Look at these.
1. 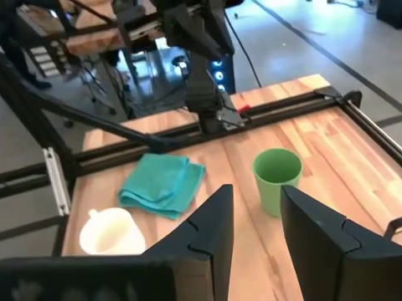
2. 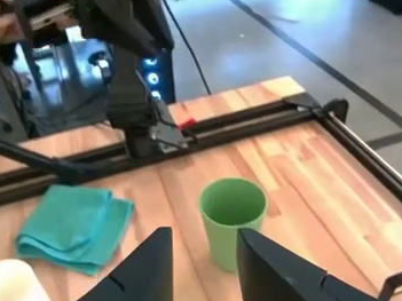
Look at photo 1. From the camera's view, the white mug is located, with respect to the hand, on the left.
